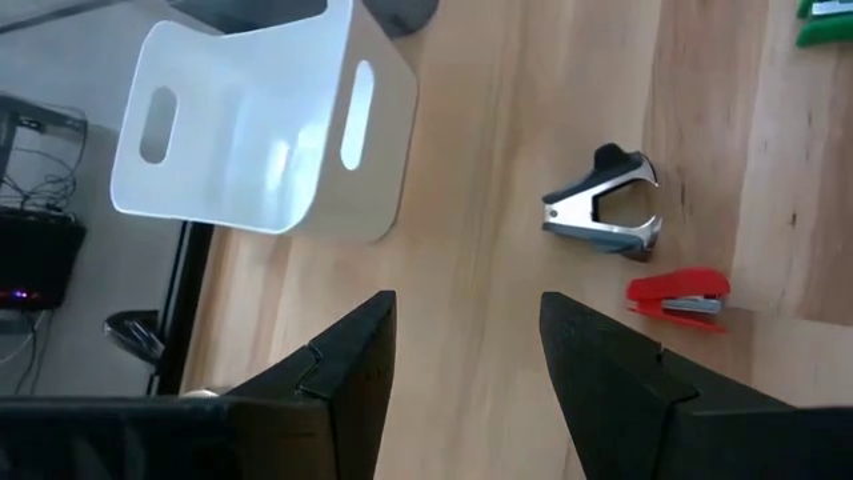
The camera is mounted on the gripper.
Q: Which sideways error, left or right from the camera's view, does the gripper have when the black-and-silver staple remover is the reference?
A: left
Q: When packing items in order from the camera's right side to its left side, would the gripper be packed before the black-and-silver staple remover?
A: no
